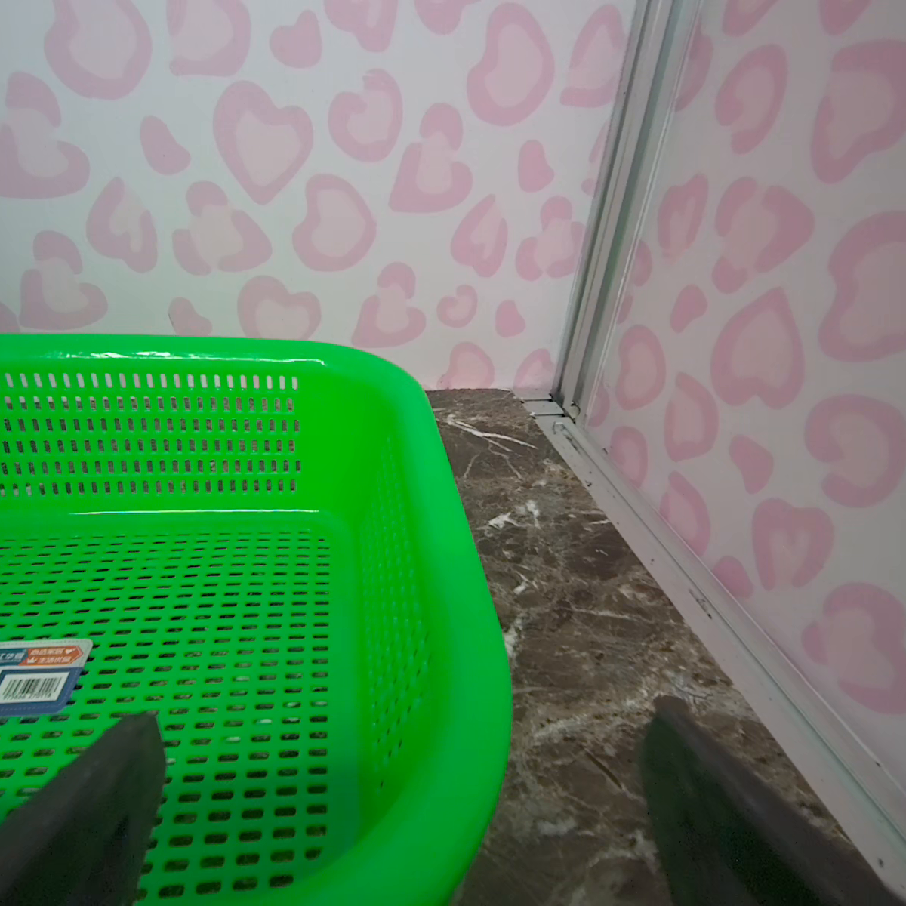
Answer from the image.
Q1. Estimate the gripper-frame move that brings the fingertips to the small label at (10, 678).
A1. Shift 170 millimeters left, 92 millimeters down and 92 millimeters forward.

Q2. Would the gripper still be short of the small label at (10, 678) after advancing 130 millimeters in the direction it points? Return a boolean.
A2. False

